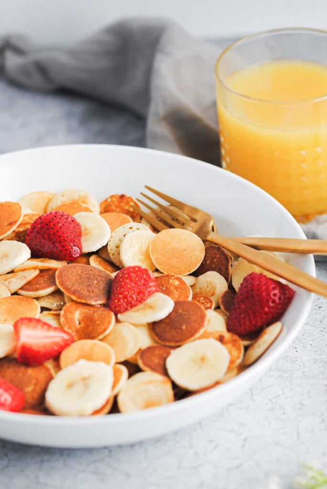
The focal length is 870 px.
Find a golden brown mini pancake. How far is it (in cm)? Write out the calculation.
Position in the image: (84, 283)
Edges: (56, 273), (109, 292)
Span in the image = √((109 - 56)² + (292 - 273)²) = 56 px
True span ≈ 3.0 cm
Distance = focal length · true span / span in the image = 870 · 3.0 / 56 = 46.6 cm
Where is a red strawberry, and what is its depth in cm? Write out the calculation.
Position in the image: (258, 304)
Edges: (227, 330), (282, 283)
Span in the image = √((282 - 227)² + (330 - 283)²) = 72 px
True span ≈ 3.5 cm
Distance = focal length · true span / span in the image = 870 · 3.5 / 72 = 42.3 cm
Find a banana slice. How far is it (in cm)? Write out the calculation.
Position in the image: (79, 388)
Edges: (46, 406), (111, 371)
Span in the image = √((111 - 46)² + (406 - 371)²) = 74 px
True span ≈ 3.4 cm
Distance = focal length · true span / span in the image = 870 · 3.4 / 74 = 40.0 cm
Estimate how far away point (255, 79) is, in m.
0.570
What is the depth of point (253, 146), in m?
0.536
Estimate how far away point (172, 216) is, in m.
0.517
